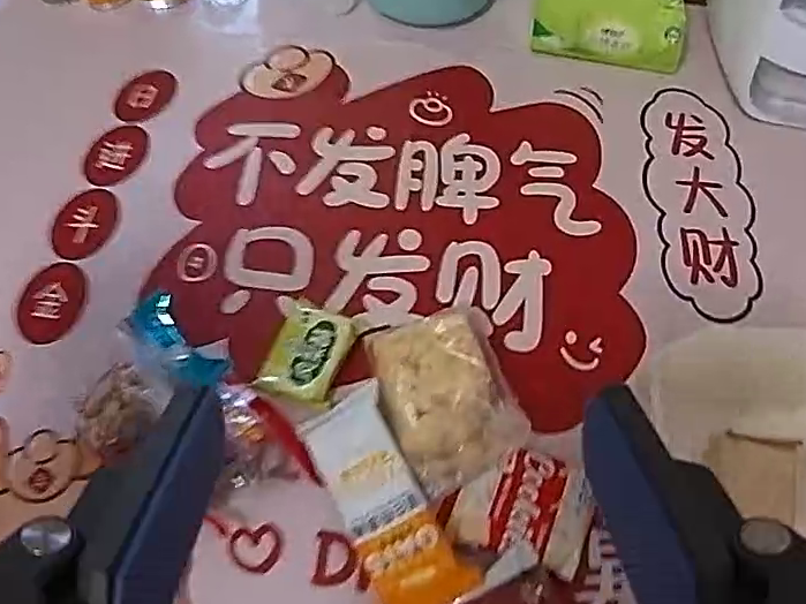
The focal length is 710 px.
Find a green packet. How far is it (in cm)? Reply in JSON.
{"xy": [303, 353], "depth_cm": 39.3}
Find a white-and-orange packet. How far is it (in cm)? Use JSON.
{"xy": [390, 503], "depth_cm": 33.1}
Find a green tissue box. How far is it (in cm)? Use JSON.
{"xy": [609, 7], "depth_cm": 53.5}
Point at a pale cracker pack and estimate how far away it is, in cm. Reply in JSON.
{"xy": [442, 399], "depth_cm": 35.9}
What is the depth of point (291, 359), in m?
0.391
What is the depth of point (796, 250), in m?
0.455
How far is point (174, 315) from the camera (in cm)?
42.7
